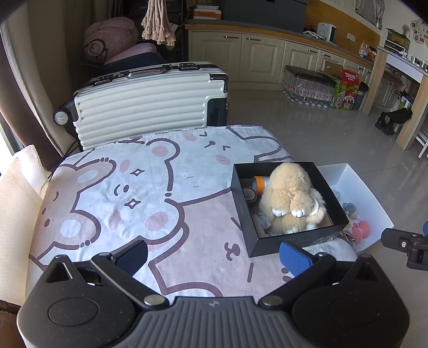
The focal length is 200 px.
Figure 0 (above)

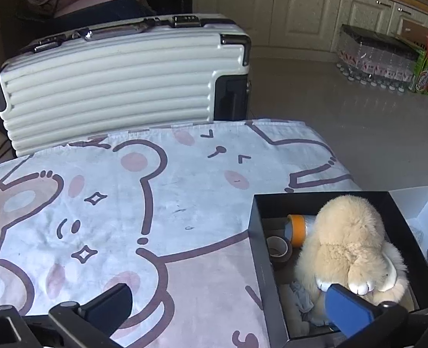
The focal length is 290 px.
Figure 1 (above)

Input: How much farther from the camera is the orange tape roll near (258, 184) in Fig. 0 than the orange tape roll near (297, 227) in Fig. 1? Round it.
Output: 7 cm
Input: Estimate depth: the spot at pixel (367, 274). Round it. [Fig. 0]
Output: about 7 cm
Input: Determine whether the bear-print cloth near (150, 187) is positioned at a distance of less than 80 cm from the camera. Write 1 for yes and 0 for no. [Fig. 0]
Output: 1
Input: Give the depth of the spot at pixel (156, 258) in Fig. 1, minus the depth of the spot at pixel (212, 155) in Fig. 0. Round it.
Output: -18 cm
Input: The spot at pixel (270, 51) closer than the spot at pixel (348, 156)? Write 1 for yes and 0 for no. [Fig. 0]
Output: 0
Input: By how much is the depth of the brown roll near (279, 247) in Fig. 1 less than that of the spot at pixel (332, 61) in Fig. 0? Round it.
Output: 89 cm
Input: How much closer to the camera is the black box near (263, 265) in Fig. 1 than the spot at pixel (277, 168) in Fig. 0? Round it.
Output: 7 cm
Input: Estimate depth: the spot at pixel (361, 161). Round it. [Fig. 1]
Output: about 79 cm
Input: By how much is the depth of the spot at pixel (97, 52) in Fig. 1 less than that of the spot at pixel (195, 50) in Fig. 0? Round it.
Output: 62 cm
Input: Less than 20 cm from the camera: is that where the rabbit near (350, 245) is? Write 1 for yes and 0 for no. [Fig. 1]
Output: 0
